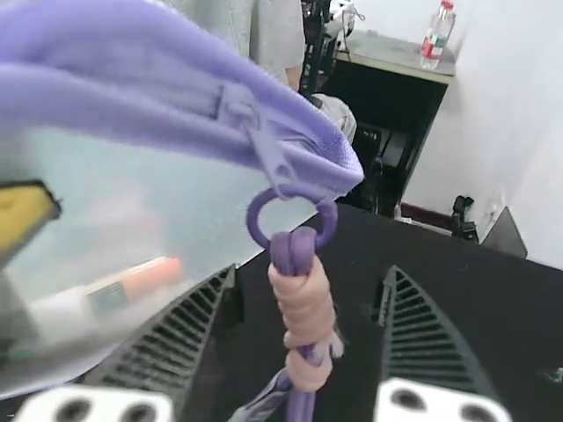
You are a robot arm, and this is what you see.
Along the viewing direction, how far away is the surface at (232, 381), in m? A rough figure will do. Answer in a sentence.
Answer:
Measured from the camera, the surface at (232, 381) is 0.3 m away.
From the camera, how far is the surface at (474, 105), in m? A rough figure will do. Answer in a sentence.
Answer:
In camera coordinates, the surface at (474, 105) has a depth of 1.5 m.
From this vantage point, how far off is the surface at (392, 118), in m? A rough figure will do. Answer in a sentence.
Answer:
From where the picture was taken, the surface at (392, 118) is about 1.6 m away.
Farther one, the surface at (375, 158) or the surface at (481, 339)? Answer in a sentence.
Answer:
Given the surface at (375, 158) and the surface at (481, 339), the farther one from the lens is the surface at (375, 158).
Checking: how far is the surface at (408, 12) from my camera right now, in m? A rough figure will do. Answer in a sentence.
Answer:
The distance between the lens and the surface at (408, 12) is 1.6 m.
